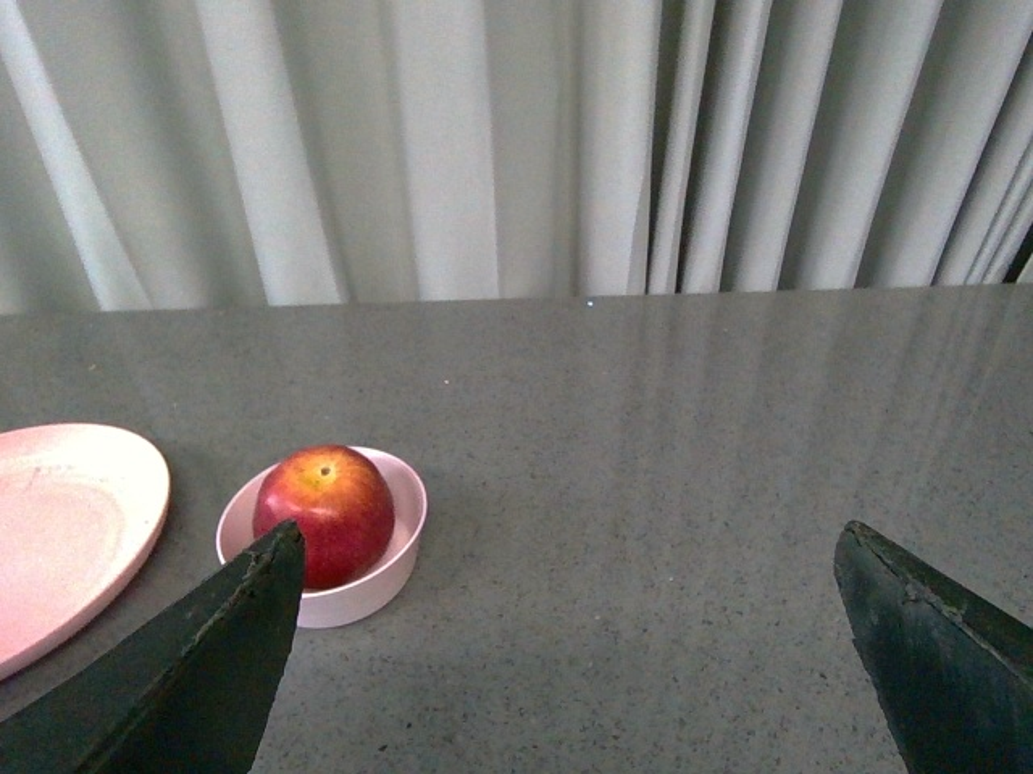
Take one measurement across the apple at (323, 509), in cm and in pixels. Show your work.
Physical size ≈ 7.8 cm
Endpoints: (278, 465), (375, 560)
Size in pixels = sqrt((375 - 278)^2 + (560 - 465)^2) = 136 px
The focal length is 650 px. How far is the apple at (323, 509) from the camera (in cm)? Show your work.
Distance = focal length * physical size / size in pixels = 650 * 7.8 / 136 = 37.3 cm
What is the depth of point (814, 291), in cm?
76.2
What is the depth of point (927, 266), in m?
0.720
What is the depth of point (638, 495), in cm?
45.5
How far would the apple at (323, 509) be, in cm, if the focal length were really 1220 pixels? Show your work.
Distance = focal length * physical size / size in pixels = 1220 * 7.8 / 136 = 70.0 cm
